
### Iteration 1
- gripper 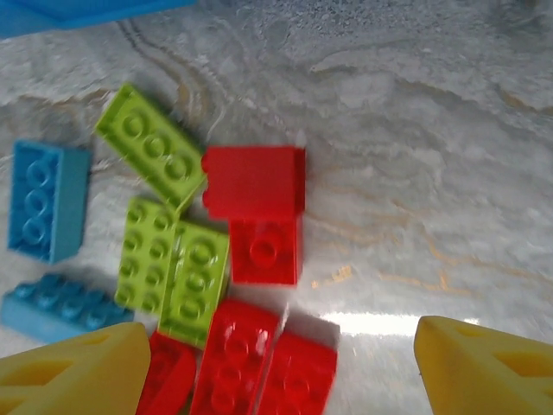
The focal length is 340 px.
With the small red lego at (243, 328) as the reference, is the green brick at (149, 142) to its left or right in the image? Left.

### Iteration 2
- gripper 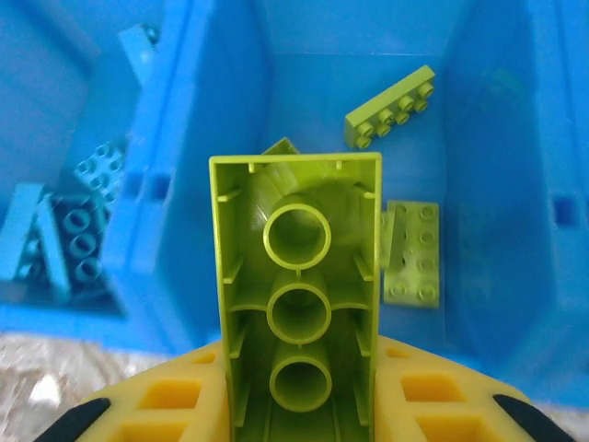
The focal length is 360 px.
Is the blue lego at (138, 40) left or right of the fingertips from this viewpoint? Left.
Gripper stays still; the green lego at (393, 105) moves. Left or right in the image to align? Left.
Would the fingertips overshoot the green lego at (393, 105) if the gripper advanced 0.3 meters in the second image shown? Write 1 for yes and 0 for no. 1
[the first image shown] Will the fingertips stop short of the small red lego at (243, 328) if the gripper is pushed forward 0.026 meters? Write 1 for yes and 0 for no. 1
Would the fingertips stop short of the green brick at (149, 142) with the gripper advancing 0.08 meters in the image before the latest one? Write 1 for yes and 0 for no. 1
